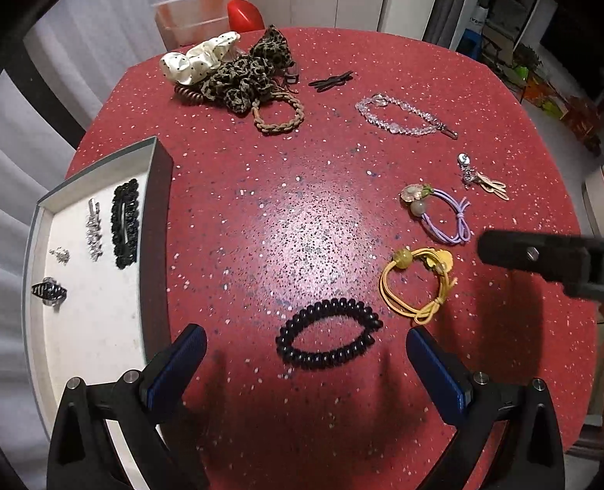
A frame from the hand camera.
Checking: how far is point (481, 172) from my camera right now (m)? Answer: About 0.183 meters
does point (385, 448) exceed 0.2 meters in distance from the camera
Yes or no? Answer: No
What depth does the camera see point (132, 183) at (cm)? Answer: About 16.7 centimeters
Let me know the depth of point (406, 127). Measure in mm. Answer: About 197 millimeters
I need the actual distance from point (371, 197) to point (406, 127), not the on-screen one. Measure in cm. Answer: About 9.8 centimeters
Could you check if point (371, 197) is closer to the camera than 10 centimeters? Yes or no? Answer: No
